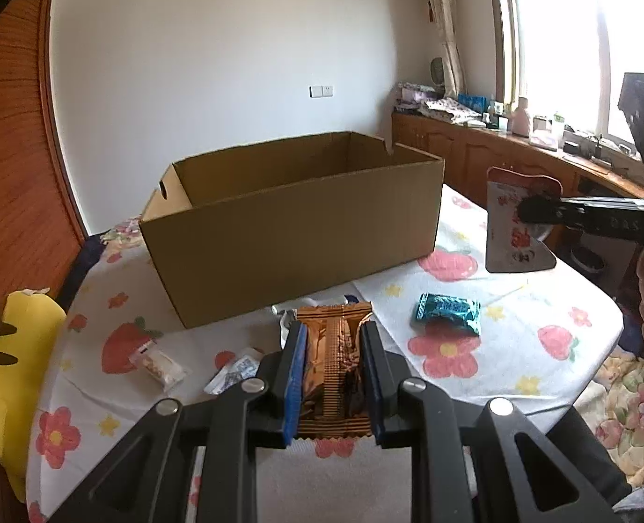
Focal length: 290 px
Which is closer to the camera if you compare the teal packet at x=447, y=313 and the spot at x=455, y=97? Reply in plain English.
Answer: Comparing the teal packet at x=447, y=313 and the spot at x=455, y=97, the smaller distance from the camera belongs to the teal packet at x=447, y=313.
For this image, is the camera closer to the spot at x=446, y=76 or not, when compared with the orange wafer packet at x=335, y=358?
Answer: No.
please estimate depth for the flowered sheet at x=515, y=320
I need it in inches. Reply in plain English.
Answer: The camera sees the flowered sheet at x=515, y=320 at a depth of 9.3 in.
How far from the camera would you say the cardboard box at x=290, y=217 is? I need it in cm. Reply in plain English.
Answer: The cardboard box at x=290, y=217 has a depth from the camera of 24.1 cm.
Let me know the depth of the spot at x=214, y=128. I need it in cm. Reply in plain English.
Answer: The spot at x=214, y=128 is at a depth of 170.7 cm.
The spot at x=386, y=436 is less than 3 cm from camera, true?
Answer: No.
